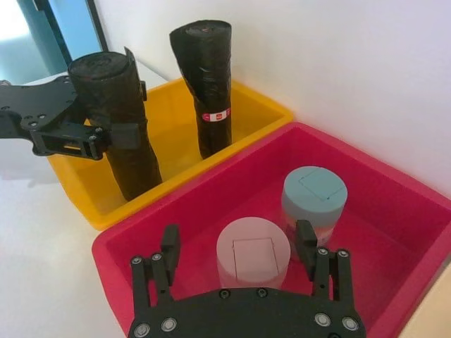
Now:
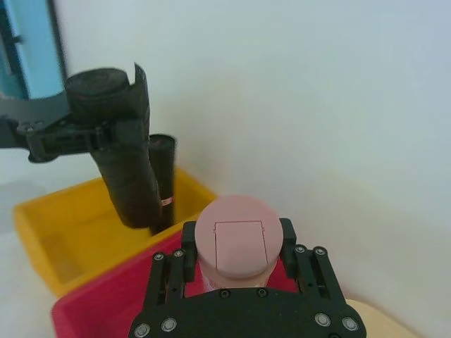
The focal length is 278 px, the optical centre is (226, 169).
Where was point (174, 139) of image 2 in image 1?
[230, 26]
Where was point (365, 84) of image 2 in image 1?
out of view
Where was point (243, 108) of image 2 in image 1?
out of view
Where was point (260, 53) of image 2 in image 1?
out of view
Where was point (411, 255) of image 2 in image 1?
out of view
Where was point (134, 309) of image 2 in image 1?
[194, 246]
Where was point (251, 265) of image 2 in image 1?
moved
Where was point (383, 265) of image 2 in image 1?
out of view
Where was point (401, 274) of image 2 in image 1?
out of view
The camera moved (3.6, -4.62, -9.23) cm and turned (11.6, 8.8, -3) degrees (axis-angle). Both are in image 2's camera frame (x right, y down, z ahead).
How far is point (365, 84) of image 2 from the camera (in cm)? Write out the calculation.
Same point in image 1: out of view, so can't triangulate
Estimated depth ≈ 24.7 cm
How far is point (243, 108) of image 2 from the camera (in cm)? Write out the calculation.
Same point in image 1: out of view, so can't triangulate
Estimated depth ≈ 35.9 cm
